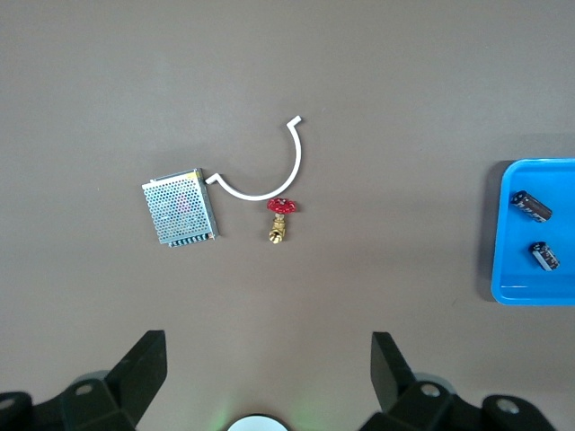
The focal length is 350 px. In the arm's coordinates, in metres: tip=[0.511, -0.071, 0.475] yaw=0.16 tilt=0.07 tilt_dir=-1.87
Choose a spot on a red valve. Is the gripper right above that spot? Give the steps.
Red valve: pixel (280, 206)
Where the gripper would land: (292, 213)
Error right in the picture ≈ -0.019 m
Error up in the picture ≈ 0.019 m
Picture right, in the arm's axes = (cos(yaw), sin(yaw)) = (cos(0.16), sin(0.16)) = (0.987, 0.159)
Picture up, in the arm's axes = (-sin(yaw), cos(yaw)) = (-0.159, 0.987)
Move = error right × picture right + error up × picture up = -0.019 × (0.987, 0.159) + 0.019 × (-0.159, 0.987) = (-0.022, 0.016) m
New position = tip + move = (0.511, -0.071) + (-0.022, 0.016) = (0.489, -0.055) m
Length of the move = √((-0.022)² + 0.016²) = 0.027 m
Lined up (within 0.02 m)? 0.027 ≥ 0.02, so no
